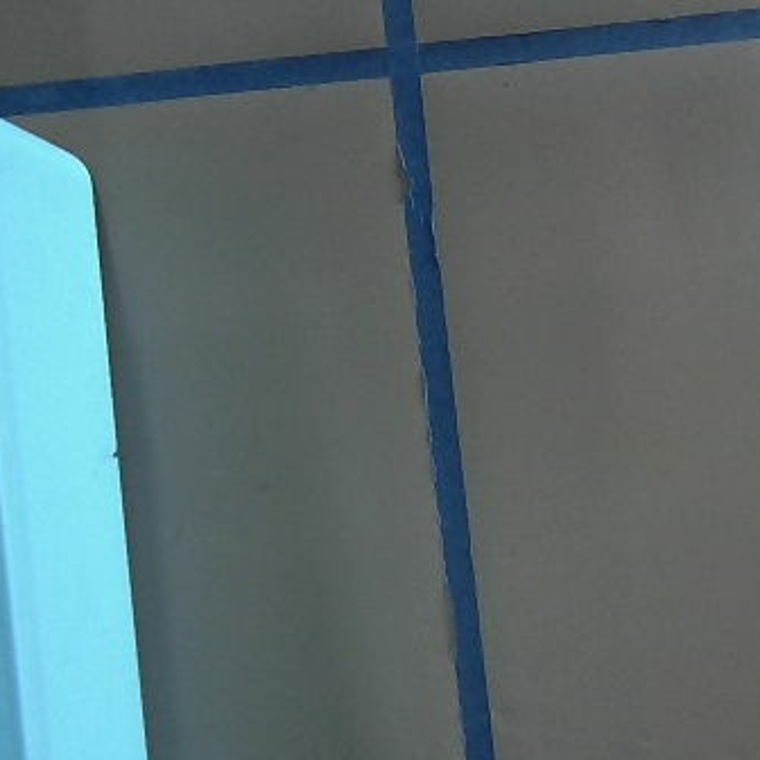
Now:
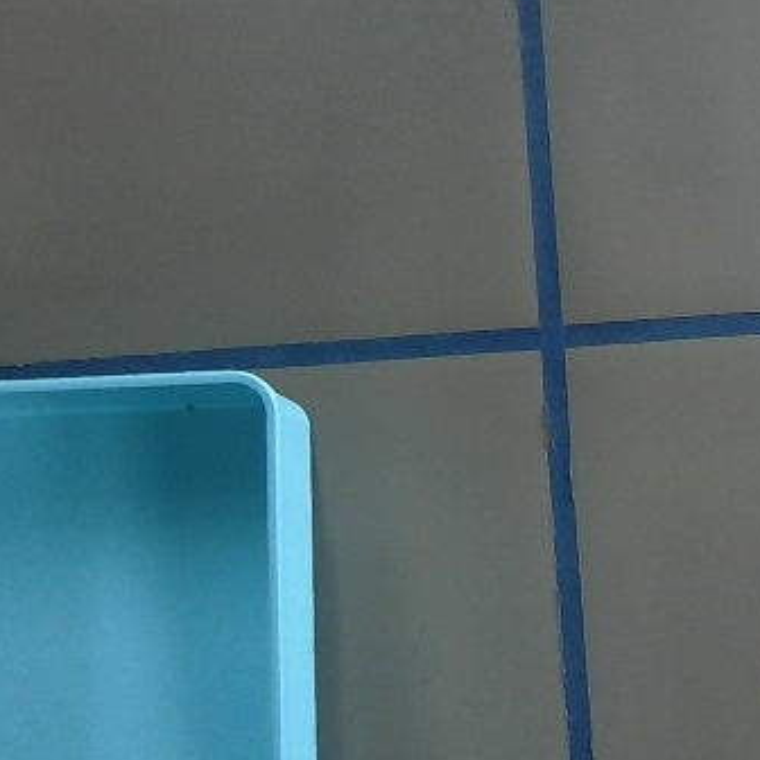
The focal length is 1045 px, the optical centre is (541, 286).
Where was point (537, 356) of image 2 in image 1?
[385, 84]
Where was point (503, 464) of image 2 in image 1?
[348, 223]
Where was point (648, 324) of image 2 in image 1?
[525, 40]
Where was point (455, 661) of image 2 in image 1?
[301, 463]
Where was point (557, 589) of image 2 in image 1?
[423, 372]
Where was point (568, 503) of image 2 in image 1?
[432, 267]
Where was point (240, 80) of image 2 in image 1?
out of view
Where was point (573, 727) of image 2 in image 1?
[448, 534]
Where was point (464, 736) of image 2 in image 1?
[317, 550]
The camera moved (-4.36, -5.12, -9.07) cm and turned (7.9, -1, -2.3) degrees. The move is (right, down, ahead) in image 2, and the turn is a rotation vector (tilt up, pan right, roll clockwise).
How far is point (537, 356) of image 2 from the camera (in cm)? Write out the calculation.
In image 1: (385, 84)
Lens distortion: small
Without the rotation = (385, 84) rotated by (-7.9, 1, 2.3) degrees = (411, 225)
Disparity in y = 225 - 356 = -131 px
Pixels from centre = 225 - 286 = -61 px
Depth = (focal length * move down - pixels from centre * move ahead) / disparity = (1045 * (-5.12) - (-61) * (-9.07)) / (-131) = (-5350.4 - 553.27) / (-131) = -5903.67 / (-131) = 45.1 cm
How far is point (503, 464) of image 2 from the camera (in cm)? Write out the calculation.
In image 1: (348, 223)
Lens distortion: small
Without the rotation = (348, 223) rotated by (-7.9, 1, 2.3) degrees = (366, 360)
Disparity in x = 366 - 503 = -137 px
Pixels from centre = 366 - 541 = -175 px
Depth = (focal length * move right - pixels from centre * move ahead) / disparity = (1045 * (-4.36) - (-175) * (-9.07)) / (-137) = (-4556.2 - 1587.25) / (-137) = -6143.45 / (-137) = 44.8 cm
